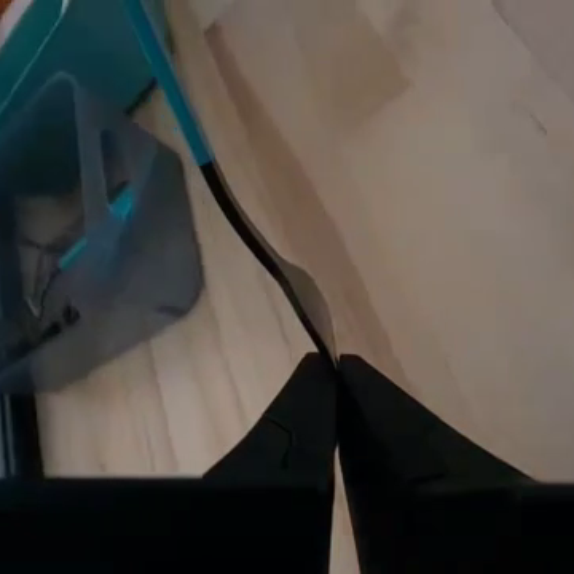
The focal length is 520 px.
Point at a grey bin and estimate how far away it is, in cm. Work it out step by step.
Pixel: (34, 153)
Edges: (43, 87), (63, 383)
Size in pixels = √((63 - 43)² + (383 - 87)²) = 297 px
Real size ≈ 18.6 cm
Depth = focal length × real size / size in pixels = 520 × 18.6 / 297 = 32.6 cm
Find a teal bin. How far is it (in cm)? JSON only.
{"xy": [74, 39], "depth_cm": 31.2}
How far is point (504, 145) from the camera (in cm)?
21.3
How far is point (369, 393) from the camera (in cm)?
8.4
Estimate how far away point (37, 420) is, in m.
0.379
